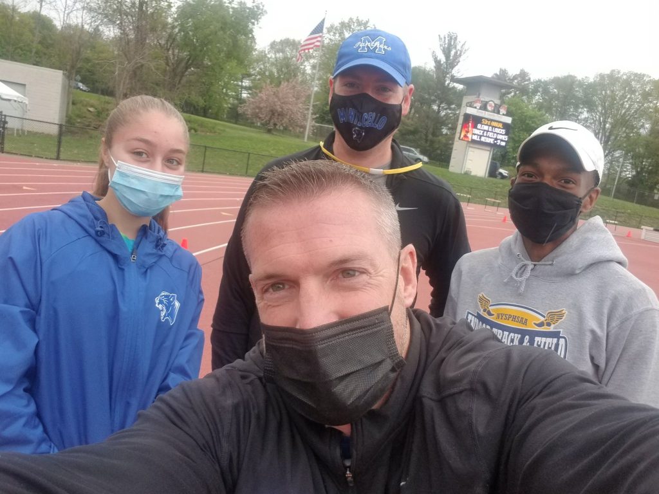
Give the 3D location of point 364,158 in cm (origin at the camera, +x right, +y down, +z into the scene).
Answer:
(17, -44, 237)

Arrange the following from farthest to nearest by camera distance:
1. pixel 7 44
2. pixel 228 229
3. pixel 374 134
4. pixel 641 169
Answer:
pixel 641 169 > pixel 7 44 > pixel 228 229 > pixel 374 134

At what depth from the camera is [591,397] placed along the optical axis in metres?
1.24

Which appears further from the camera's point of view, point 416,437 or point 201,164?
point 201,164

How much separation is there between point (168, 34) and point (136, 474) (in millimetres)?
42042

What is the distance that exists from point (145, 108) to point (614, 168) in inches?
2459

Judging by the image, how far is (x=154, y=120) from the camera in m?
2.43

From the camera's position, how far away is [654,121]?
1919 inches

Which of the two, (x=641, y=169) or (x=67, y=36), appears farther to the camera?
(x=641, y=169)

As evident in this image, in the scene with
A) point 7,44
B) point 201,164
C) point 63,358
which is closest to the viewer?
point 63,358

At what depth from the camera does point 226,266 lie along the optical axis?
2.53m

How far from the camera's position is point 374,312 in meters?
1.44

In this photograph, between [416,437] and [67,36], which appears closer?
[416,437]

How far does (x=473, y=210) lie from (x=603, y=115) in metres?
35.7

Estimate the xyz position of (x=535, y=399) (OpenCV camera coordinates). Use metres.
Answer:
(0.55, 0.41, 1.28)

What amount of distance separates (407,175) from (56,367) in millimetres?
1755

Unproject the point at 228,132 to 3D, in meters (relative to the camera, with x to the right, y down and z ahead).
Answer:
(-8.35, -9.53, 39.81)

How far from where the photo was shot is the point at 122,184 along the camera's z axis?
2.32 meters

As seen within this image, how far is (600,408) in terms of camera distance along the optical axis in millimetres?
1182

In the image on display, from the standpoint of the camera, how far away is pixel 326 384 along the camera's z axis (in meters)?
1.32

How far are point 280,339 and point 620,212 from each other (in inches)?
1723

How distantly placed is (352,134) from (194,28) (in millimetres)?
43160

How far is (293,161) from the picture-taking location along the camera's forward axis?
240 centimetres
